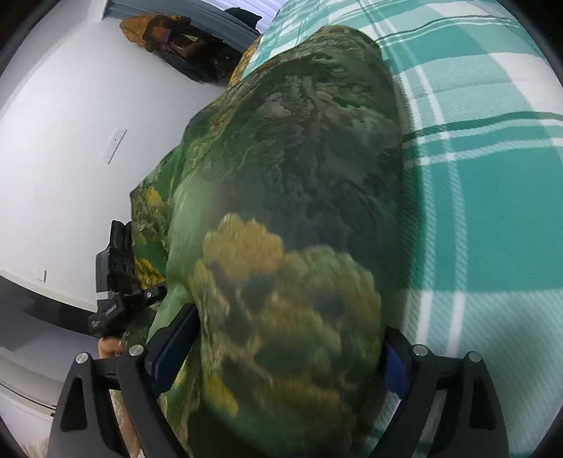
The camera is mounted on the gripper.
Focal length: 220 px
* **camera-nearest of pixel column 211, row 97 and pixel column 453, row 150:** Pixel column 453, row 150
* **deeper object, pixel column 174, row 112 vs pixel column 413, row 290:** Pixel column 174, row 112
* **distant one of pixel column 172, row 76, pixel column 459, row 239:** Pixel column 172, row 76
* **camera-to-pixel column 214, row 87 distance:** 1.86 metres
